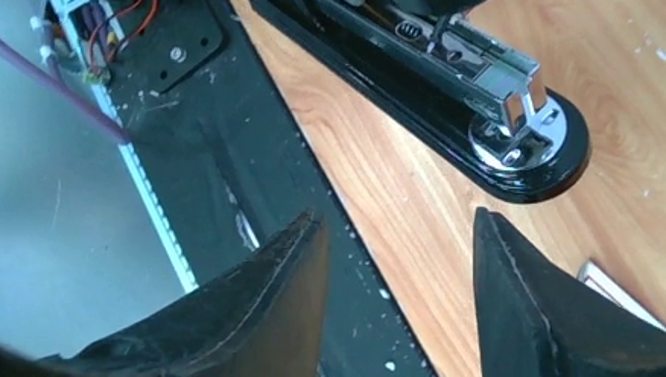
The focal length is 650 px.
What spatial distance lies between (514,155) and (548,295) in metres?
0.091

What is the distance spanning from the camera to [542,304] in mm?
85

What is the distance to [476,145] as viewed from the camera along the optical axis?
180 mm

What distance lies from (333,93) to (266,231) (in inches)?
4.05

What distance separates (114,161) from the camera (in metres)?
0.507

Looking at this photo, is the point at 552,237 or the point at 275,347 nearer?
the point at 275,347

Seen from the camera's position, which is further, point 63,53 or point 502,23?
point 63,53

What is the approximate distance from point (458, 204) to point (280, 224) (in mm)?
122

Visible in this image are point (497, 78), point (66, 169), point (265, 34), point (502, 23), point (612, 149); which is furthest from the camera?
point (66, 169)

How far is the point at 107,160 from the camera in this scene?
51.0cm

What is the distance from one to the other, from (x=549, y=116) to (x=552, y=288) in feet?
0.282

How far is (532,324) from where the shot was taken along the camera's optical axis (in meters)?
0.079

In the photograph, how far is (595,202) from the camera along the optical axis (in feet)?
1.188

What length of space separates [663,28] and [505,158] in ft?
0.779

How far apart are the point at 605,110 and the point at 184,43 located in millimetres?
293

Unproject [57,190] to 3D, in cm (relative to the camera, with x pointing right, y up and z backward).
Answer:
(-21.2, -0.1, -53.0)

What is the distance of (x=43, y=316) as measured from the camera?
52.9 centimetres

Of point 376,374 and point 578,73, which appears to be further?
point 376,374

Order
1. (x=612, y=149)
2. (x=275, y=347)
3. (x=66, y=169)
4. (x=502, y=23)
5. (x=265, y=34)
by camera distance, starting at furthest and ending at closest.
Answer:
1. (x=66, y=169)
2. (x=265, y=34)
3. (x=502, y=23)
4. (x=612, y=149)
5. (x=275, y=347)

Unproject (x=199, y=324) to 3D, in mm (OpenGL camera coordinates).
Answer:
(-16, -17, -84)

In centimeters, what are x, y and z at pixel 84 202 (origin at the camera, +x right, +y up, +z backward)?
(-18.6, -1.0, -51.7)

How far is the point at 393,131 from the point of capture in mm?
415

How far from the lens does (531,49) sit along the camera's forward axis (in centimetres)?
38.0
